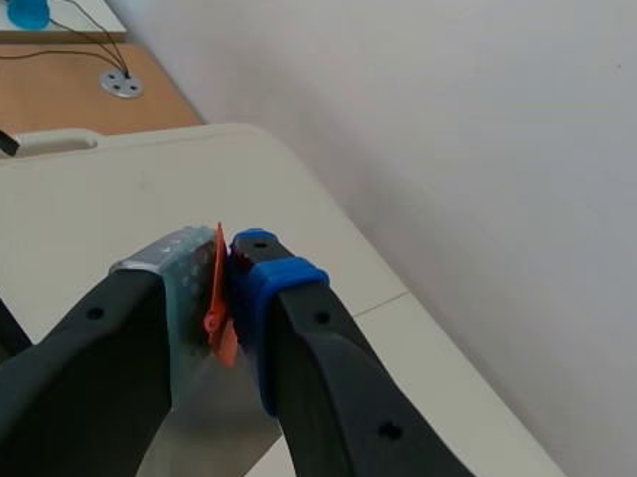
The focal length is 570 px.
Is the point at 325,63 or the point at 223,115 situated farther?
the point at 223,115

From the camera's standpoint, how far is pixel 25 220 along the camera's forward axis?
0.441 meters

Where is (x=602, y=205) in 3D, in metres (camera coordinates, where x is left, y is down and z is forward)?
(-0.276, -0.032, 0.570)

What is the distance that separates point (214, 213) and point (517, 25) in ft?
1.178

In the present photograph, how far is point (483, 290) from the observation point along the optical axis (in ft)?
2.248

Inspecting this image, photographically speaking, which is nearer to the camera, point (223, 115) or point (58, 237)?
point (58, 237)

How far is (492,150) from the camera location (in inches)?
25.07

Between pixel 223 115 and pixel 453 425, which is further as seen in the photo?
pixel 223 115

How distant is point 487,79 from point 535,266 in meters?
0.209

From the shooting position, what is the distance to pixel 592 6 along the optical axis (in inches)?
21.11

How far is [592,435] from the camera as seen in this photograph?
24.77 inches

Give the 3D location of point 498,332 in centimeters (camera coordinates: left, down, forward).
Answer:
(-21.0, 11.0, 68.3)

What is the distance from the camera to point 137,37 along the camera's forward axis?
1081 millimetres

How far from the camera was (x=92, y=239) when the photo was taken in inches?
18.04

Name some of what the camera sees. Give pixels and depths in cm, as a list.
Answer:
- small orange handle (220, 304): 12.3 cm

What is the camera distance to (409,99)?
27.35 inches

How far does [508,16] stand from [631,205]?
8.81 inches

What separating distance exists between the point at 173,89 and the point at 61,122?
0.775 ft
